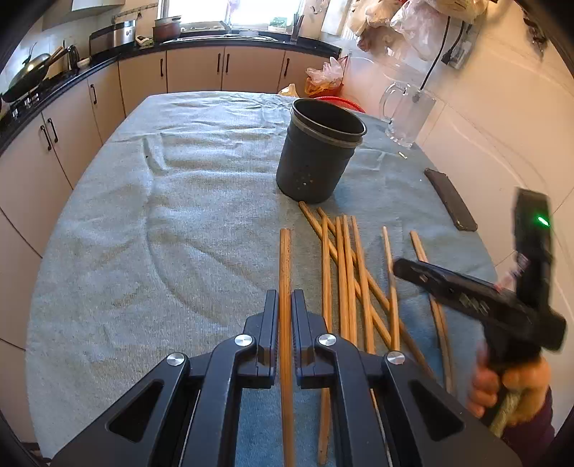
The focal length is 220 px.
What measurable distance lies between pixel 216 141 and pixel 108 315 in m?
0.271

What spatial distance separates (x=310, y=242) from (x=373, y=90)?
956 mm

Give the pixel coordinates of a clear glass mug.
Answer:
(408,116)

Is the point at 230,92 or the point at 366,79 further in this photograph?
the point at 366,79

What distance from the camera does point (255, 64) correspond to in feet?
3.355

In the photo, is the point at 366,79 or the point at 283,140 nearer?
the point at 283,140

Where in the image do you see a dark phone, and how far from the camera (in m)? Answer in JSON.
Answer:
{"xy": [450, 203], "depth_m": 0.340}

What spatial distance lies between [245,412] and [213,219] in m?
0.180

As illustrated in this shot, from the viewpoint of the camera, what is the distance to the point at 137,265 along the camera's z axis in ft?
0.556

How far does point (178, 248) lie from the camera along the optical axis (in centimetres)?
19.0

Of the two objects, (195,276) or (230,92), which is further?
(230,92)

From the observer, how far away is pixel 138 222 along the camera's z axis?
0.194 m

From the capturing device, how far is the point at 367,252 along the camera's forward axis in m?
0.234

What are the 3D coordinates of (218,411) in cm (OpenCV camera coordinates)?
(-1.9, 4.8, 4.6)

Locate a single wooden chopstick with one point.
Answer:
[285, 272]

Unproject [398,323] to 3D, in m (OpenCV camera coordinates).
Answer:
(0.105, 0.078, 0.175)

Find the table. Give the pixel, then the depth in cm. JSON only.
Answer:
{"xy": [143, 234], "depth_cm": 18.9}

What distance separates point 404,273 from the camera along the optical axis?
0.590 ft

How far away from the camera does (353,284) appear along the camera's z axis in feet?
0.637

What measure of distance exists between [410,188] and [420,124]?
226mm

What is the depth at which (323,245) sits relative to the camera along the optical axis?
22.1 centimetres

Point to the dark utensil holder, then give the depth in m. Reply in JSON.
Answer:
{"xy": [320, 154], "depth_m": 0.200}
